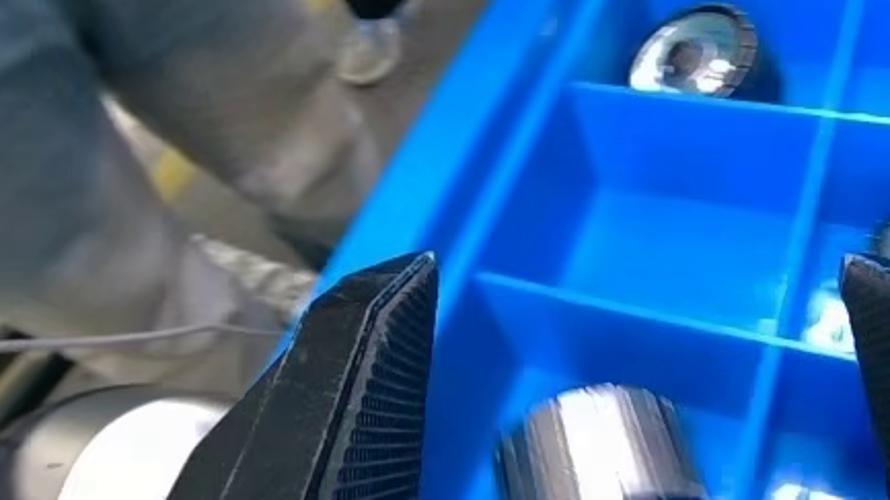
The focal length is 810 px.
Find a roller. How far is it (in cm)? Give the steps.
Location: (601, 476)
Edges: (501, 496), (695, 464)
Size in pixels = √((695 - 501)² + (496 - 464)²) = 197 px
Physical size ≈ 3.4 cm
Depth = focal length × physical size / size in pixels = 810 × 3.4 / 197 = 14.0 cm
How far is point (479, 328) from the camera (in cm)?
15.5
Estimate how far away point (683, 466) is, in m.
0.140
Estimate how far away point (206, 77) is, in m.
0.603
